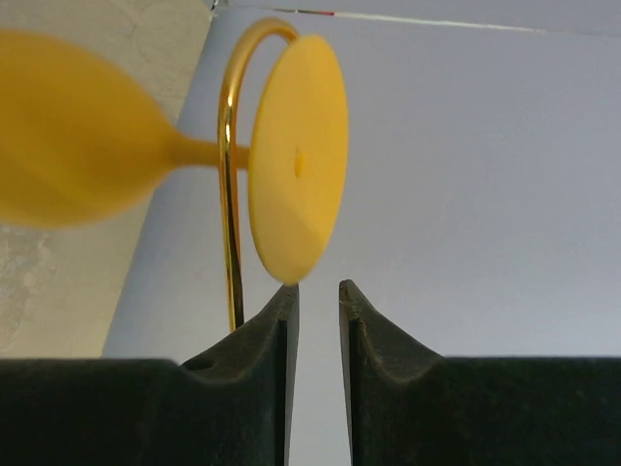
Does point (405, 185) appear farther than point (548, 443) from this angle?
Yes

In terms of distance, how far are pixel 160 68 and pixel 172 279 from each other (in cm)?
23.8

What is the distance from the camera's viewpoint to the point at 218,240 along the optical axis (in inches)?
18.32

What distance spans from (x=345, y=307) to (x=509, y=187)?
33.6cm

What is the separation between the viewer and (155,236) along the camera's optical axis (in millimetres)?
485

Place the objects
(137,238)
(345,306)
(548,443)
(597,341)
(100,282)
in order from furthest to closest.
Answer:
1. (137,238)
2. (100,282)
3. (597,341)
4. (345,306)
5. (548,443)

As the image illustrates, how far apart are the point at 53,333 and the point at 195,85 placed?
319mm

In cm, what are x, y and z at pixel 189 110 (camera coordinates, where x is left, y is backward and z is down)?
(14.8, -48.3, -15.0)

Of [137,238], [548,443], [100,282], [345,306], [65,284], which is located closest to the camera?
[548,443]

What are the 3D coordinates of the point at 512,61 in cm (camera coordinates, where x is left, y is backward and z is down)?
(-20.7, -39.4, -17.5)

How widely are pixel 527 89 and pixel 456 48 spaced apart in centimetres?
8.7

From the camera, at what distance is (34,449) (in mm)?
30

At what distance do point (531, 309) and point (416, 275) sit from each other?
4.36 inches

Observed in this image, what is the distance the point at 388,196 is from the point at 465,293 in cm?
12.7

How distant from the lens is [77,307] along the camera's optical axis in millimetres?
405

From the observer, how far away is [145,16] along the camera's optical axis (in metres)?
0.387

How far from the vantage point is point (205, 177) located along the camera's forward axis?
481 millimetres

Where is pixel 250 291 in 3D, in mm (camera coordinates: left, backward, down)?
(68, -446, 67)

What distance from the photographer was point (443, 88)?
413 mm

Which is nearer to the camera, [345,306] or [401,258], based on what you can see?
[345,306]

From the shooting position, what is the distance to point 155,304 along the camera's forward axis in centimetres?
47.5

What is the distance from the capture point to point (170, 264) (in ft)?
1.563

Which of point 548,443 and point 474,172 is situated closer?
point 548,443
